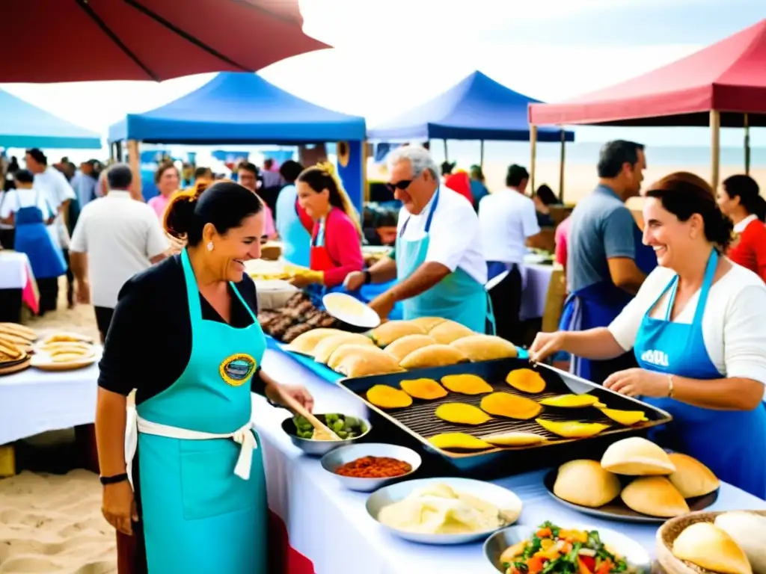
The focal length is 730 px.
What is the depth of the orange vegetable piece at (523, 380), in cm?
210.9
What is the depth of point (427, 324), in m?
2.732
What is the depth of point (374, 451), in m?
1.761
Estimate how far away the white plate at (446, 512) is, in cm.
152.5
